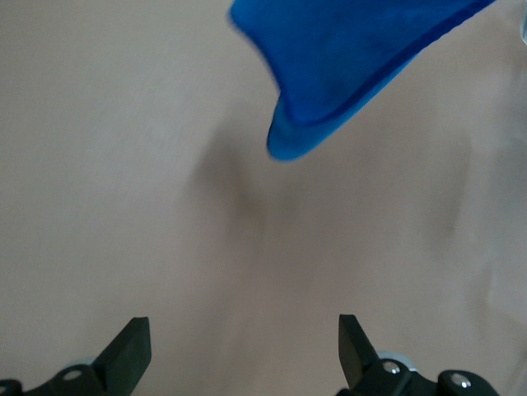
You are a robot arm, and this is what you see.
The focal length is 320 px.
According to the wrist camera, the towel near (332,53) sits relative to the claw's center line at 15 cm up.
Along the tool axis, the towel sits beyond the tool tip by 3 cm.
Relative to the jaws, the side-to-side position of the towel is 5 cm to the right.
